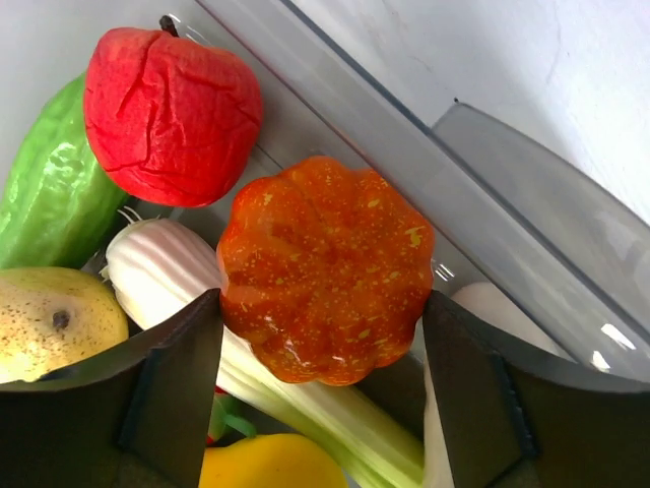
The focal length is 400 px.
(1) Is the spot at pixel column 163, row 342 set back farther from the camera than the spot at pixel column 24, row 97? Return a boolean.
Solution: false
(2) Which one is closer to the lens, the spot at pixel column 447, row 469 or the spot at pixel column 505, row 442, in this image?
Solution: spot at pixel column 505, row 442
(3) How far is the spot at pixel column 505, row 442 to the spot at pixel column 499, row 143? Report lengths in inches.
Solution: 4.9
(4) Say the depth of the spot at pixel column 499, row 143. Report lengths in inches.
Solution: 6.3
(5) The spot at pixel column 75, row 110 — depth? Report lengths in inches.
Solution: 6.5
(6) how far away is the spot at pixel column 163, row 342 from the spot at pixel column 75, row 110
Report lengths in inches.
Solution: 5.0
